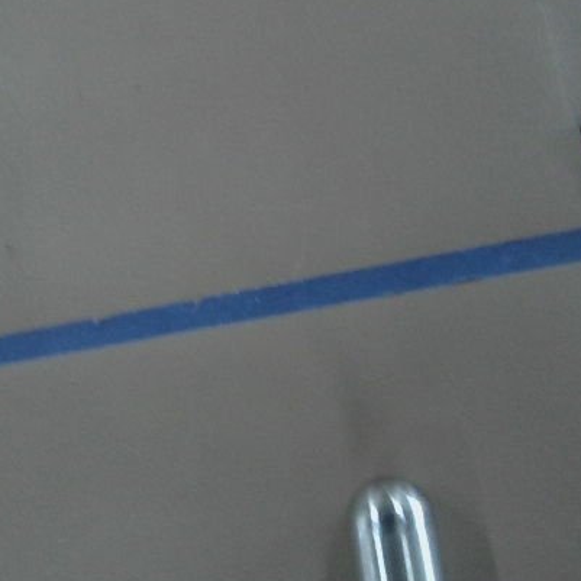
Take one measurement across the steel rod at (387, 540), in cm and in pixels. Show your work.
Physical span ≈ 2.3 cm
Opposite edges: (354, 545), (435, 535)
Apparent span = √((435 - 354)² + (545 - 535)²) = 82 px
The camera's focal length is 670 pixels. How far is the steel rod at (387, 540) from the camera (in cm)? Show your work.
Depth = focal length · physical span / apparent span = 670 · 2.3 / 82 = 18.8 cm
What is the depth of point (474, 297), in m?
0.21
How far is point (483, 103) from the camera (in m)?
0.22
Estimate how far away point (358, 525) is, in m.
0.20
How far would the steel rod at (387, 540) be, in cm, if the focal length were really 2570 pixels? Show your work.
Depth = focal length · physical span / apparent span = 2570 · 2.3 / 82 = 72.1 cm
